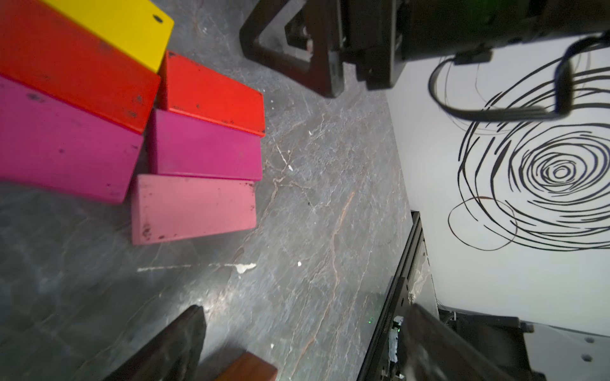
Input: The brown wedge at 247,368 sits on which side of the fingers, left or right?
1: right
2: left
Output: 2
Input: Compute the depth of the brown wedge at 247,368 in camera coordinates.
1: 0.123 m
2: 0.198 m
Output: 1
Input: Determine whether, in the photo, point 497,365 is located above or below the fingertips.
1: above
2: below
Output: 2
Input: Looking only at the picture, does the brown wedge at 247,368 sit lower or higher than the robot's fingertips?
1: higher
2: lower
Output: 2
